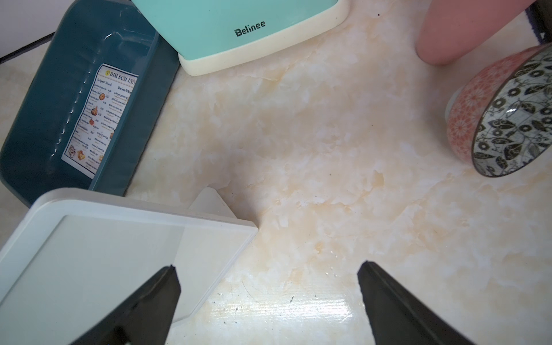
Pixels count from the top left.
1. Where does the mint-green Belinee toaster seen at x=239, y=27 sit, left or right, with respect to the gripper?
Left!
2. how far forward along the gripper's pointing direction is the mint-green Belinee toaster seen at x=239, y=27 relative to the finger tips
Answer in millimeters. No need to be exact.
Approx. 258 millimeters.
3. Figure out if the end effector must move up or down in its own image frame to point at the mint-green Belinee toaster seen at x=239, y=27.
Up from the camera's view.
